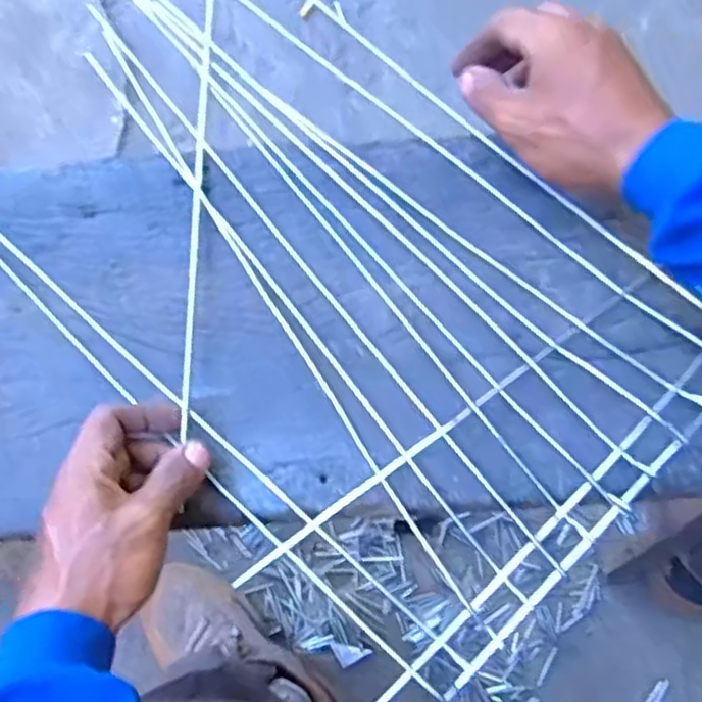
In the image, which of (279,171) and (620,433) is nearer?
(620,433)

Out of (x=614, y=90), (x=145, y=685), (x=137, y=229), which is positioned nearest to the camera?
(x=614, y=90)

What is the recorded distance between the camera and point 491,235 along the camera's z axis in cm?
48.1

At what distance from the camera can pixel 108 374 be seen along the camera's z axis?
0.455 metres

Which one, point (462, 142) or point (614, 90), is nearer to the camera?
point (614, 90)

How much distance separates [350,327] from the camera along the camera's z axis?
46.2 centimetres

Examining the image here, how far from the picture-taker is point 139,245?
1.619ft

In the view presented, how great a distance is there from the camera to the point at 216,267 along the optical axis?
1.578 ft

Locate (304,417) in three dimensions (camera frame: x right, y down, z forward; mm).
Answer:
(-28, 43, 445)

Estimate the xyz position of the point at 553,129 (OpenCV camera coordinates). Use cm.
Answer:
(10.3, -11.1, 38.6)

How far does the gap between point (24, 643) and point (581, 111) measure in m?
0.360

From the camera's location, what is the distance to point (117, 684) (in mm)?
297

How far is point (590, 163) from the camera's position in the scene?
38.2 centimetres

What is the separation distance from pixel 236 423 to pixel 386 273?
0.134 metres

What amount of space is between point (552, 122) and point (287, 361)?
0.657ft

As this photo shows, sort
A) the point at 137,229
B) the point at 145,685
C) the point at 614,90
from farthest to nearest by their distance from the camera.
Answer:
the point at 145,685 > the point at 137,229 > the point at 614,90

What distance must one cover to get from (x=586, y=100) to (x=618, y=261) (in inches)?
4.79

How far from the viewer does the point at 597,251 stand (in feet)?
1.545

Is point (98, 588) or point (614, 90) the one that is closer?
point (98, 588)

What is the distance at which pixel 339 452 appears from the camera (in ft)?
1.433

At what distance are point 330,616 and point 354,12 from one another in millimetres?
769

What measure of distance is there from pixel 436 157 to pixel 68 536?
32.8cm

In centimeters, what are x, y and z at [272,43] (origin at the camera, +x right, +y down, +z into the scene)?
(-5.5, -21.3, 54.0)
